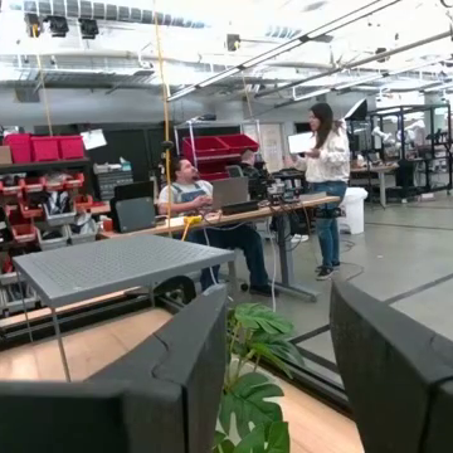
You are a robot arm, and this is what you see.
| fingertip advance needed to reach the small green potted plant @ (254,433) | 15 centimetres. |
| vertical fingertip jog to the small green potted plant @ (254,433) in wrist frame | Down: 21 centimetres. |
